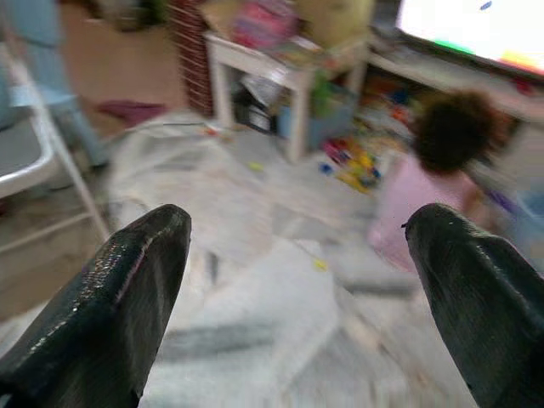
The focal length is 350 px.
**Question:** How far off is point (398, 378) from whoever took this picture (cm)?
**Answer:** 83 cm.

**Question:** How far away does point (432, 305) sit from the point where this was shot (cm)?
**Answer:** 9 cm.

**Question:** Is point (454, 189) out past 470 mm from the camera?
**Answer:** Yes.

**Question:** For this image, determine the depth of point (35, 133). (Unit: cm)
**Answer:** 85 cm.

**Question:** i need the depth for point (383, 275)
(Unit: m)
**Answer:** 1.02 m.

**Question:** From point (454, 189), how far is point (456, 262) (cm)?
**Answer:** 90 cm.

